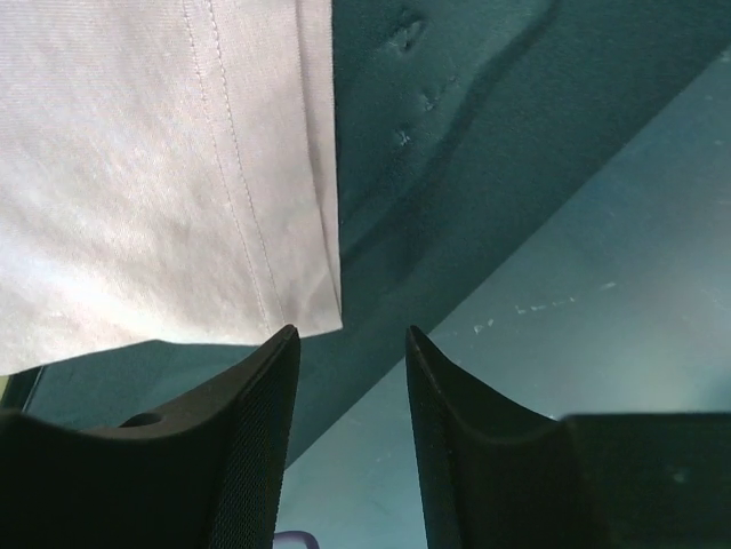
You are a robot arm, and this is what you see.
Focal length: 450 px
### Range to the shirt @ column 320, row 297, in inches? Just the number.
6

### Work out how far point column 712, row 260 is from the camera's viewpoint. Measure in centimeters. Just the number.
19

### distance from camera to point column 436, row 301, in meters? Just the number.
0.17

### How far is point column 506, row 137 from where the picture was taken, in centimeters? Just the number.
13

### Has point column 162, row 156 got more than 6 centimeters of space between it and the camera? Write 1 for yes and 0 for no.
1

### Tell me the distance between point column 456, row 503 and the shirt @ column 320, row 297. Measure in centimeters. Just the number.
11

